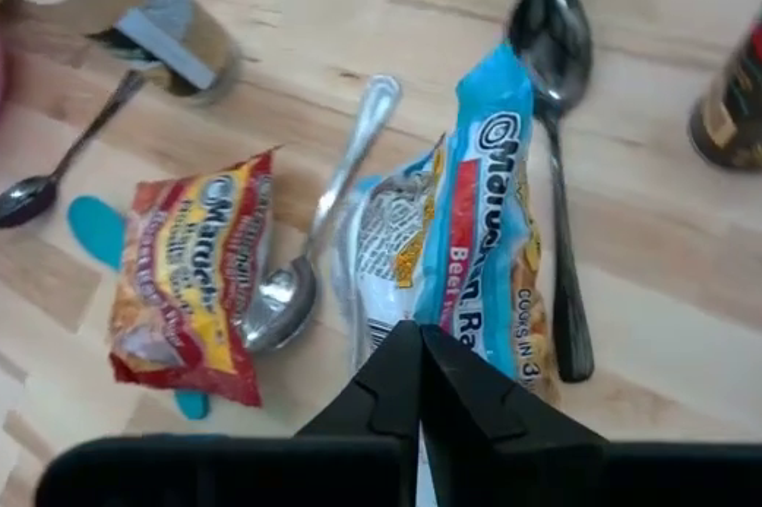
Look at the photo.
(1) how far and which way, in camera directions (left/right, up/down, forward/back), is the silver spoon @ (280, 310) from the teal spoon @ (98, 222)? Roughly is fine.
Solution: Right by 140 mm, down by 55 mm, back by 63 mm
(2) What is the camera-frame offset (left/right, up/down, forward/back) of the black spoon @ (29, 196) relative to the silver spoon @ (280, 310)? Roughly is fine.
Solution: Left by 203 mm, up by 76 mm, forward by 81 mm
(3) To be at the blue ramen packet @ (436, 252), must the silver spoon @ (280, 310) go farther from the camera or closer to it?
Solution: Closer
